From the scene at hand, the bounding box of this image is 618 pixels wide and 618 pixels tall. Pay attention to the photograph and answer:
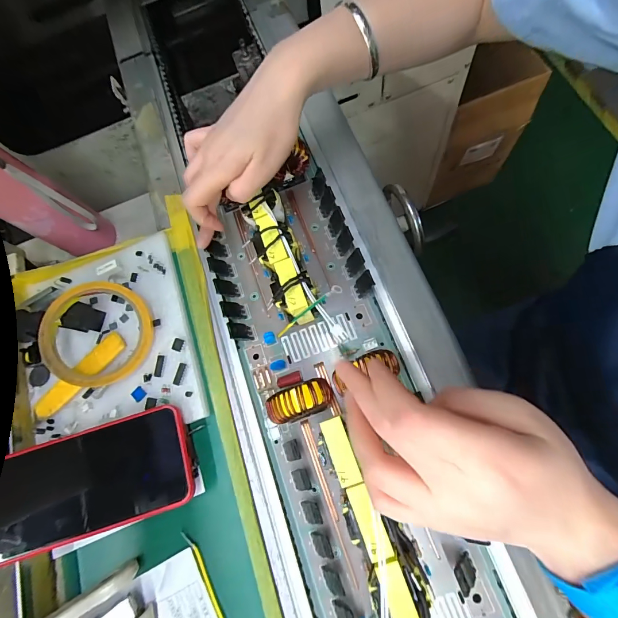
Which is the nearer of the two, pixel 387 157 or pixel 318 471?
pixel 318 471

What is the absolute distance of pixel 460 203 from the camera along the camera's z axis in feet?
4.118

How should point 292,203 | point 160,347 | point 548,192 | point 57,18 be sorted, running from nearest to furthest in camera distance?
point 160,347 → point 292,203 → point 57,18 → point 548,192

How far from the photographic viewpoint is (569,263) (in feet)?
3.861

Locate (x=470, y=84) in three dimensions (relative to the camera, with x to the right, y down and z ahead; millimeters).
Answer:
(340, -474, 739)

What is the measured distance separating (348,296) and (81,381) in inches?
9.72

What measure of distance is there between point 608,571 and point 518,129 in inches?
40.76

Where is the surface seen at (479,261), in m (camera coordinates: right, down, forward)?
(0.629, -0.175, 1.296)

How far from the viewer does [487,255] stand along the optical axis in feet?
4.209

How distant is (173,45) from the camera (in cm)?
59.2

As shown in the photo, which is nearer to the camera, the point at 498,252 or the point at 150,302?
the point at 150,302

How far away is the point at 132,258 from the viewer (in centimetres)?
34.6

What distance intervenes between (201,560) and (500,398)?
0.836ft

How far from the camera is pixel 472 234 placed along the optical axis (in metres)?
1.285

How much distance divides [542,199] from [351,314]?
1.187 metres

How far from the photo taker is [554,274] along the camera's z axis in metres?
1.195

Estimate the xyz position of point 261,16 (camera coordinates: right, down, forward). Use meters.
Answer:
(-0.059, -0.363, 0.435)

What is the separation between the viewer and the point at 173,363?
311 mm

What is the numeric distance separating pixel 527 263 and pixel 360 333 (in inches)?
46.65

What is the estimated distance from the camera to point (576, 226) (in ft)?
3.786

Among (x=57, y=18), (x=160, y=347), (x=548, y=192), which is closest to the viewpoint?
(x=160, y=347)

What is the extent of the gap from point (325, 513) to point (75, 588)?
0.676 ft

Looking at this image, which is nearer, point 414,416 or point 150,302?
point 414,416
